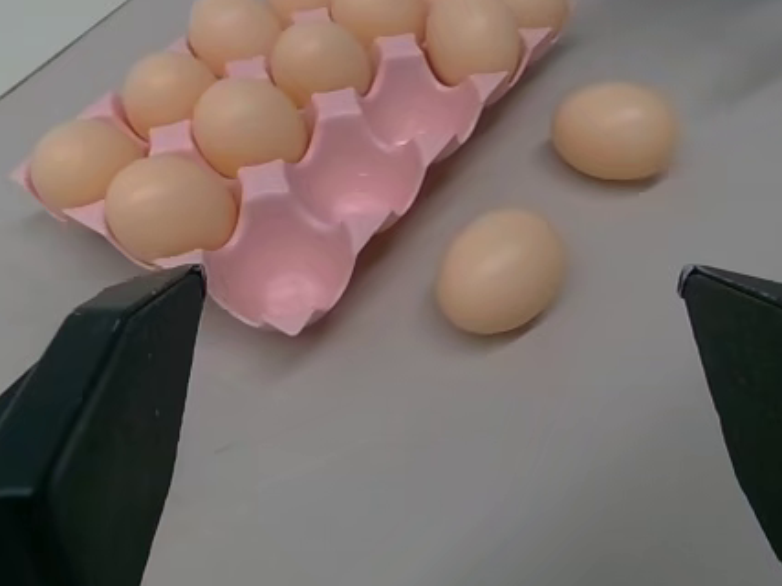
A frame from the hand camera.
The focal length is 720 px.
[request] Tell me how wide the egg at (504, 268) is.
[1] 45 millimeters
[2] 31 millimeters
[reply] 1
